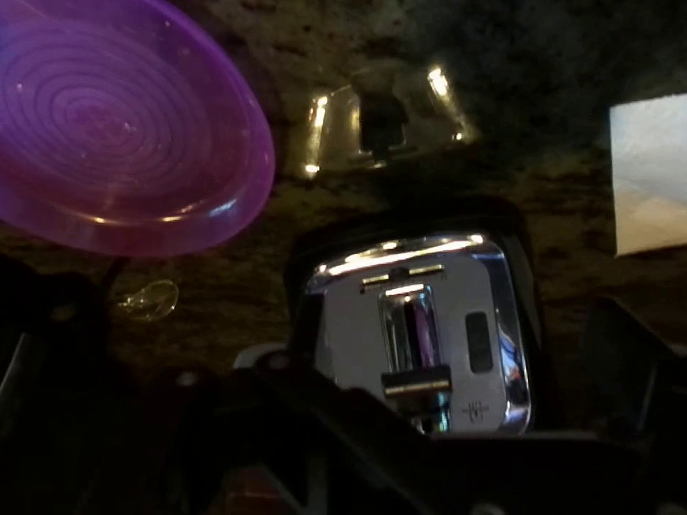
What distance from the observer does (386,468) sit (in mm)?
79

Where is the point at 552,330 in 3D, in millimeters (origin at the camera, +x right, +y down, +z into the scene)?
(216, 76, 540)

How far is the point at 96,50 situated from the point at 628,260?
1.355 feet

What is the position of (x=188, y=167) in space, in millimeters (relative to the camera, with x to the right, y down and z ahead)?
(-89, -51, 303)

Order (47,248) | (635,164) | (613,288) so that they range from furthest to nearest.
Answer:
1. (613,288)
2. (47,248)
3. (635,164)

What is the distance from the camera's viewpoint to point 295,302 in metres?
0.352

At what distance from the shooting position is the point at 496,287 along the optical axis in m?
0.313

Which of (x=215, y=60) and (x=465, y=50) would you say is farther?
(x=465, y=50)

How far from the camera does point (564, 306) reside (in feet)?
1.627

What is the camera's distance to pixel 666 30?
0.859 ft

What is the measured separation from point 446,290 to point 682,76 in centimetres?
17.5

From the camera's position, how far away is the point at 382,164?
1.075 ft

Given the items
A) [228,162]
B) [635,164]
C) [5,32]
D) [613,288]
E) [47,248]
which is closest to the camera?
[5,32]

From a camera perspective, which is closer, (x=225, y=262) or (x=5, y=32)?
(x=5, y=32)

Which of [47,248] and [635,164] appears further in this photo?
[47,248]

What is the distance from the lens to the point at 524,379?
0.937 ft

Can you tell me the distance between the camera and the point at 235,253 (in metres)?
0.396

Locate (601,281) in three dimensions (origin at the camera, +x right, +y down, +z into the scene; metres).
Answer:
(0.229, 0.021, 0.462)

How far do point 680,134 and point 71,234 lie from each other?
0.369 meters

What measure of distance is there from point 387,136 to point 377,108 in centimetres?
2.2

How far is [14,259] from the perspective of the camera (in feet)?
1.263

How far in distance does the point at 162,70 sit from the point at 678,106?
10.88 inches

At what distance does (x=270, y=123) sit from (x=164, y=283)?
0.188 m
